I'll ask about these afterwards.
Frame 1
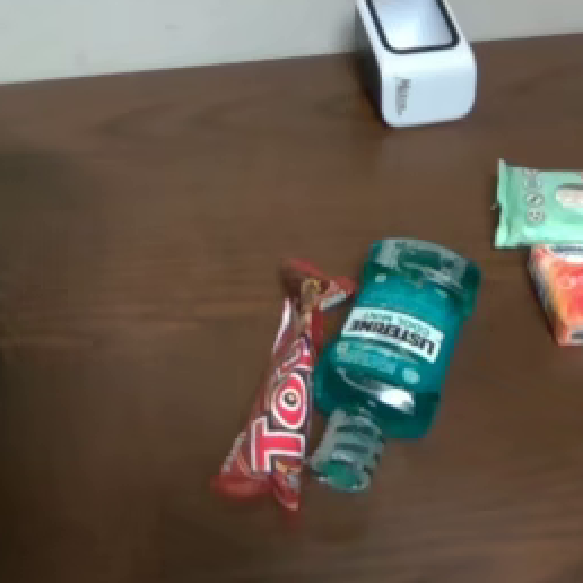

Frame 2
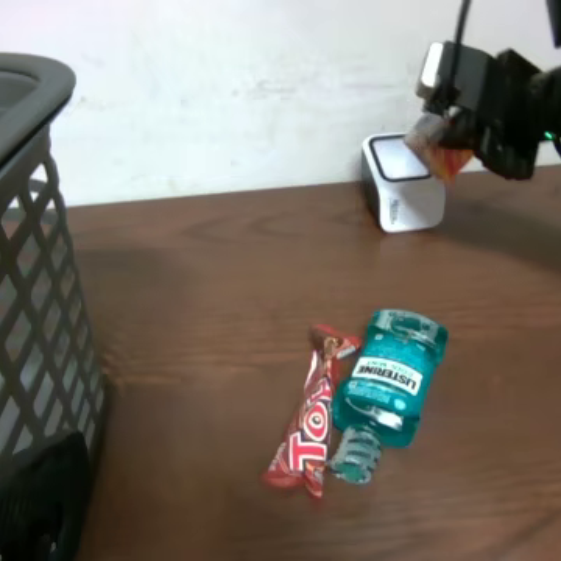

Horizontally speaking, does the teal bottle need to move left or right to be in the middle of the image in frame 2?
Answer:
left
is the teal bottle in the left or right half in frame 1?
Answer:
right
